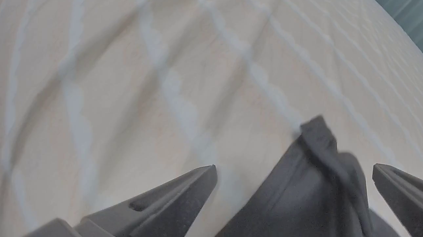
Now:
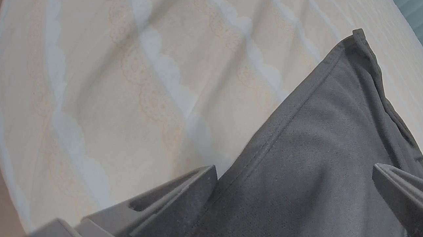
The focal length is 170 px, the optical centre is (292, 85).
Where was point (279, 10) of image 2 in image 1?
[167, 117]
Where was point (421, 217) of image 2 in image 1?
on the gripper
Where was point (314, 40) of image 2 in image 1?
[236, 165]
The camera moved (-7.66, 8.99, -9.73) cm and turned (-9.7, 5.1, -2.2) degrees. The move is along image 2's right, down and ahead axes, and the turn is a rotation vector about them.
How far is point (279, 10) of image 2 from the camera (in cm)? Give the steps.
In image 1: (167, 117)
Lens distortion: too large to triangulate
Depth ≈ 18.9 cm
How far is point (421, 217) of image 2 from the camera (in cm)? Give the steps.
In image 1: it moves with the camera, so can't triangulate
Depth ≈ 4.4 cm
